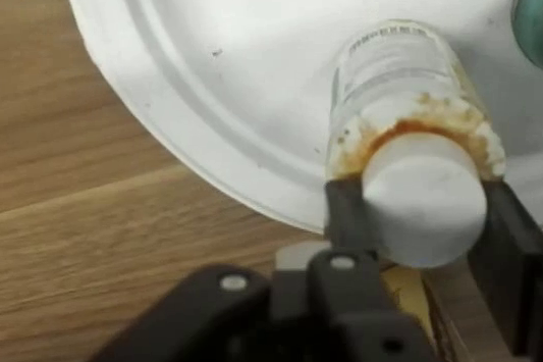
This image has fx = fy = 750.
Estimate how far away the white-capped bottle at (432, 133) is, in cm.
16.8
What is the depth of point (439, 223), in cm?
15.4
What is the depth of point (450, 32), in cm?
23.8
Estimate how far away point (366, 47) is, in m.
0.219
